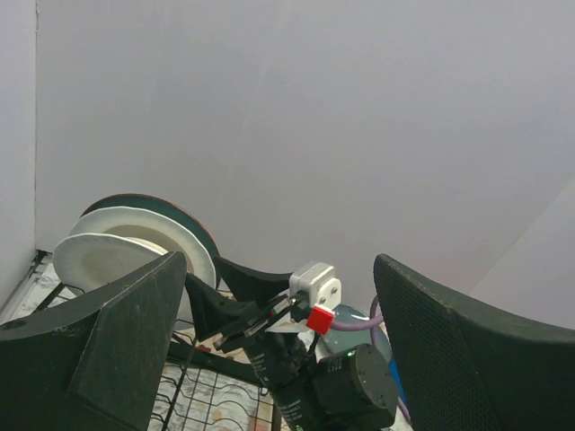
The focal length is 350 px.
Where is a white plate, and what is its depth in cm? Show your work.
Location: (127, 222)
Edges: (86, 213), (210, 260)
Size in the image = sqrt((210 - 86)**2 + (260 - 213)**2) = 133 px
True size ~ 16.6 cm
Depth = focal length * true size / size in the image = 350 * 16.6 / 133 = 43.7 cm
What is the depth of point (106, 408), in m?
0.09
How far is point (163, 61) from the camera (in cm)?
63.8
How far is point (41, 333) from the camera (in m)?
0.07
